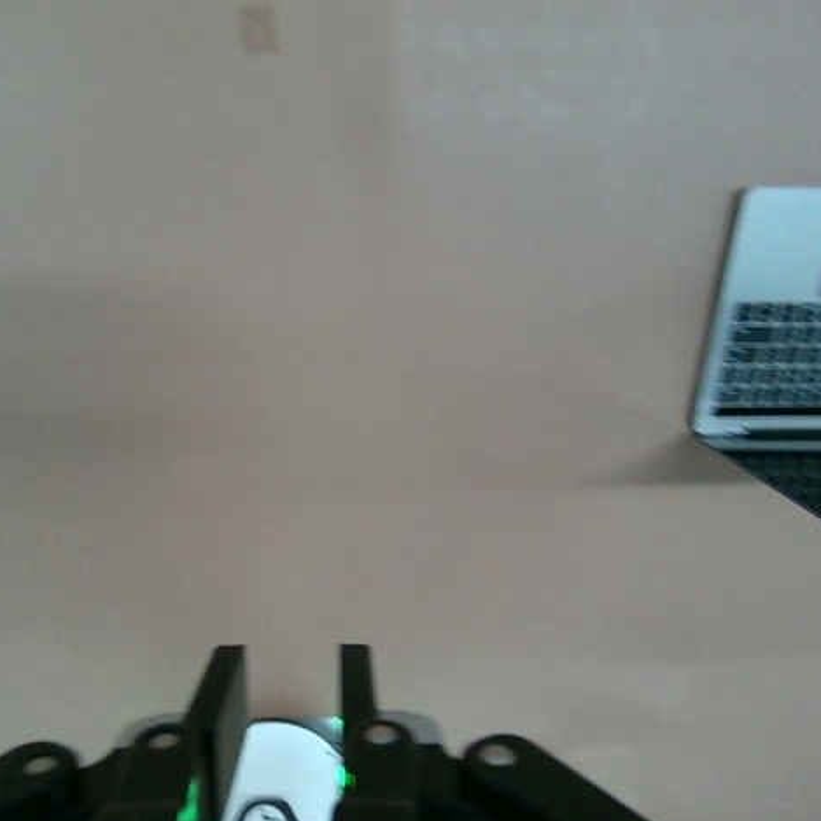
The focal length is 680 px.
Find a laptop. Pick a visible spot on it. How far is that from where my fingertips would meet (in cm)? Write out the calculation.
Where the fingertips would meet: pixel (293, 684), depth ~ 16.4 cm
Laptop: pixel (813, 359), depth ~ 58.6 cm
Ahead = object depth - fingertip depth = 58.6 - 16.4 = 42.2 cm
Right of the fingertips ~ 42.6 cm
Down from the fingertips ~ -12.2 cm
Total distance = sqrt(ahead**2 + right**2 + down**2) = sqrt(42.2**2 + 42.6**2 + (-12.2)**2) = 61.2 cm
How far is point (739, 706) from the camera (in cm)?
73.6
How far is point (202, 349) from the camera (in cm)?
56.2
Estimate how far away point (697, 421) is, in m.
0.605
